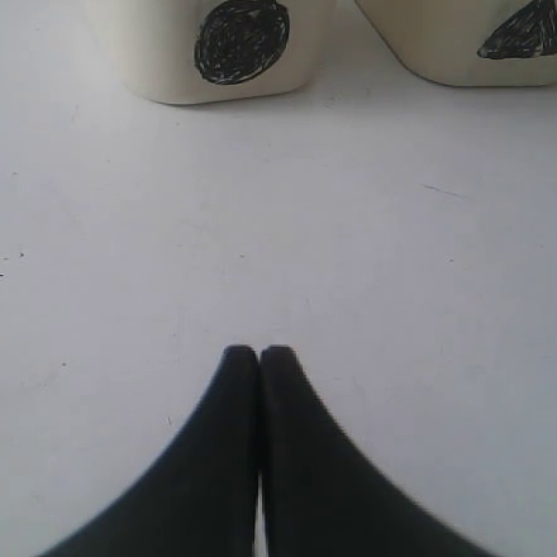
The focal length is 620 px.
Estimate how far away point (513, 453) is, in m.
0.284
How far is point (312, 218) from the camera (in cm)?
39.9
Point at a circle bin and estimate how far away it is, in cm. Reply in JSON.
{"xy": [189, 34], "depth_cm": 44.1}
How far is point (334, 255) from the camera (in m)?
0.376
